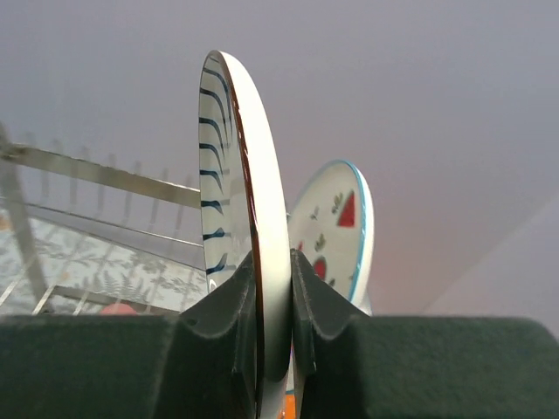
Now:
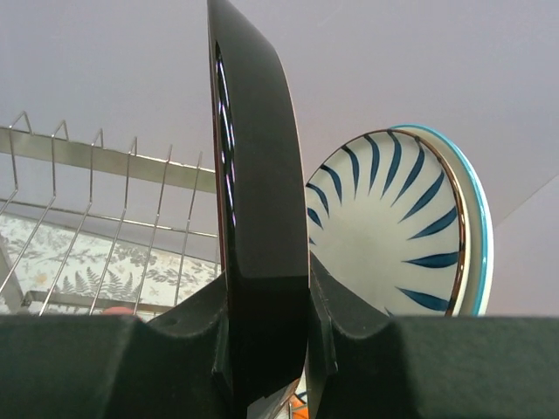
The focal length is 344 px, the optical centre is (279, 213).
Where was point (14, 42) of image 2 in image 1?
[62, 81]
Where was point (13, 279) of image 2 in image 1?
[41, 275]
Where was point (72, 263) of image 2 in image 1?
[92, 265]
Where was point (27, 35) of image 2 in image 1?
[72, 76]
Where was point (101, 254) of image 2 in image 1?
[118, 260]
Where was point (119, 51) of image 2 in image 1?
[141, 89]
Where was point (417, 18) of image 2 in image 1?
[390, 68]
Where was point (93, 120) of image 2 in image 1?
[119, 144]
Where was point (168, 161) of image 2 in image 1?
[165, 182]
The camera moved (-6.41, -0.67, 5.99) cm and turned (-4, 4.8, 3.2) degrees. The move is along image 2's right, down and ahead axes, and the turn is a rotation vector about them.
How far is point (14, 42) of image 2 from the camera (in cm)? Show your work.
In image 1: (62, 81)
Lens distortion: small
With the camera's turn undone = (62, 81) rotated by (4, -4.8, -3.2) degrees = (3, 58)
Disparity in y = 58 − 42 = 16 px
Pixels from centre = 58 − 213 = -155 px
Depth = (focal length × move down − pixels from centre × move ahead) ÷ disparity = (344 × (-0.67) − (-155) × 5.99) ÷ 16 = (-230.48 − (-928.45)) ÷ 16 = 697.97 ÷ 16 = 43.6 cm
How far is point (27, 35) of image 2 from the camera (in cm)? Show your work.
In image 1: (72, 76)
Lens distortion: small
With the camera's turn undone = (72, 76) rotated by (4, -4.8, -3.2) degrees = (14, 52)
Disparity in y = 52 − 35 = 17 px
Pixels from centre = 52 − 213 = -161 px
Depth = (focal length × move down − pixels from centre × move ahead) ÷ disparity = (344 × (-0.67) − (-161) × 5.99) ÷ 17 = (-230.48 − (-964.39)) ÷ 17 = 733.91 ÷ 17 = 43.2 cm
